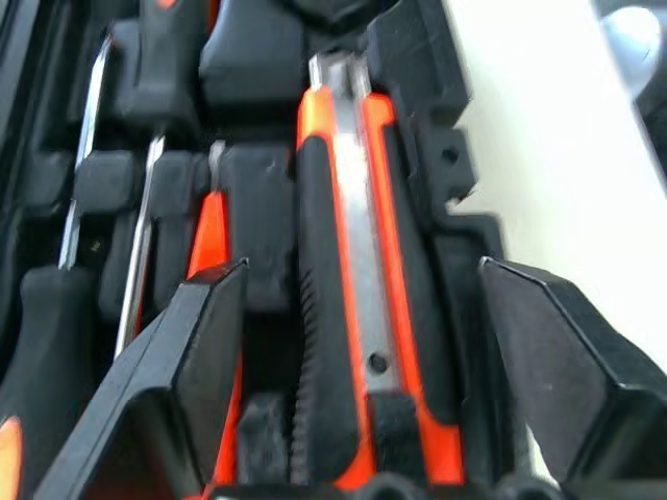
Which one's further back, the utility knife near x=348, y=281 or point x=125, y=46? point x=125, y=46
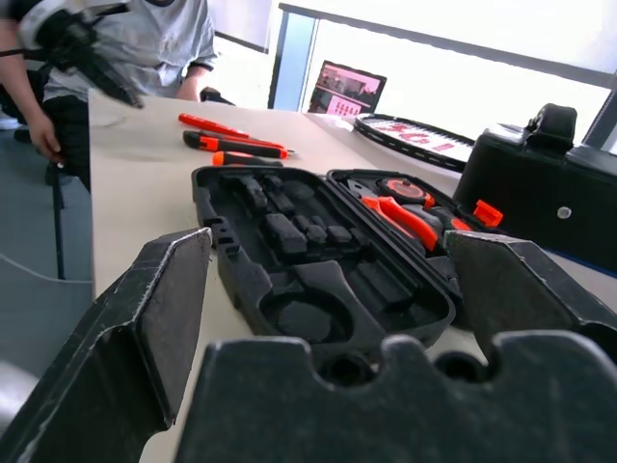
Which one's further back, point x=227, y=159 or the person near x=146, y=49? the person near x=146, y=49
